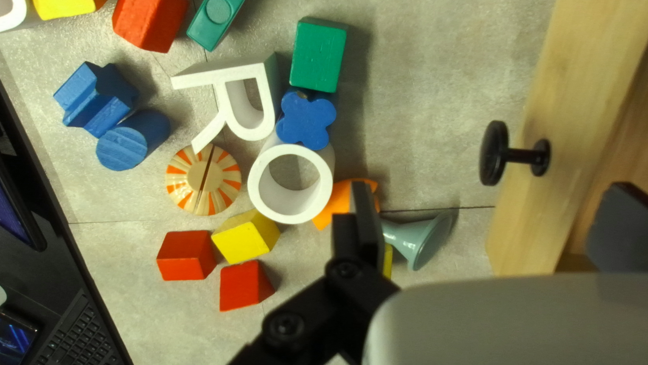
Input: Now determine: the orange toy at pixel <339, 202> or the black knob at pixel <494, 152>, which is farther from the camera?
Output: My answer is the orange toy.
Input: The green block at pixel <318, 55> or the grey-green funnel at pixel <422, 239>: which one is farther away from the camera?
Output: The grey-green funnel is farther.
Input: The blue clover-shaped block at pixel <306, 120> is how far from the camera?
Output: 26.9 cm, roughly.
